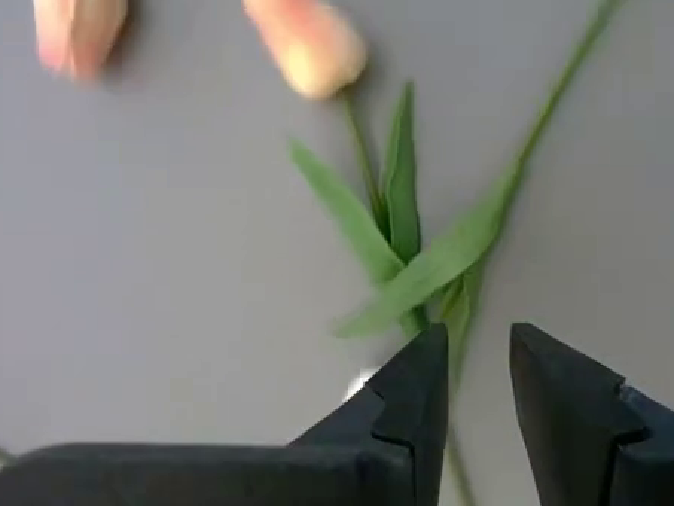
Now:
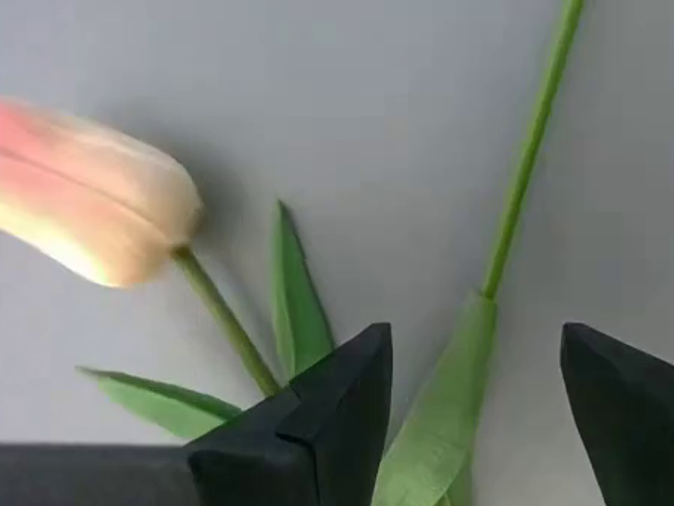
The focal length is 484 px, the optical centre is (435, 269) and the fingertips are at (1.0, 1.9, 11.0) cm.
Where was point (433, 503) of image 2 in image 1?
[458, 274]
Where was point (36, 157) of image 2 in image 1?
[304, 4]
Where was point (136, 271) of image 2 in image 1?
[326, 89]
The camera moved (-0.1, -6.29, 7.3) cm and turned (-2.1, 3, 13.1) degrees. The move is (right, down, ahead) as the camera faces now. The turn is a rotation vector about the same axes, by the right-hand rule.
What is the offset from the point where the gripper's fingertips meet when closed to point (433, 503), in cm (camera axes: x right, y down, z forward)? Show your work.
In image 1: (458, 274)
Lens distortion: small
Corrected for the turn = (458, 274) rotated by (2.1, -3, -13.1) degrees = (431, 254)
Disparity in y = 254 - 503 = -249 px
Pixels from centre = 254 - 269 = -15 px
Depth = (focal length * move down - pixels from centre * move ahead) / disparity = (484 * (-6.29) - (-15) * 7.3) / (-249) = (-3044.36 - (-109.5)) / (-249) = -2934.86 / (-249) = 11.8 cm
Right of the camera = (x - centre x) * depth / focal length = (433 - 435) * 11.8 / 484 = 0.0 cm
Down from the camera = (y - centre y) * depth / focal length = (503 - 269) * 11.8 / 484 = 5.7 cm
From the fingertips = (right, down, depth) - fingertips = (0.0, 5.7, 11.8) - (1.0, 1.9, 11.0) = (-1.0, 3.8, 0.8) cm
Between the fingers? no
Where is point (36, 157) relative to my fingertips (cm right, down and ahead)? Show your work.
In image 1: (304, 4)
Lens distortion: small
Corrected for the turn = (304, 4) rotated by (2.1, -3, -13.1) degrees = (212, 17)
Disparity in x = 212 - 36 = 176 px
Pixels from centre = 212 - 435 = -223 px
Depth = (focal length * move right - pixels from centre * move ahead) / disparity = (484 * (-0.1) - (-223) * 7.3) / 176 = (-48.4 - (-1627.9)) / 176 = 1579.5 / 176 = 9.0 cm
Right of the camera = (x - centre x) * depth / focal length = (36 - 435) * 9.0 / 484 = -7.4 cm
Down from the camera = (y - centre y) * depth / focal length = (157 - 269) * 9.0 / 484 = -2.1 cm
From the fingertips = (right, down, depth) - fingertips = (-7.4, -2.1, 9.0) - (1.0, 1.9, 11.0) = (-8.4, -4.0, -2.0) cm
Between the fingers? no
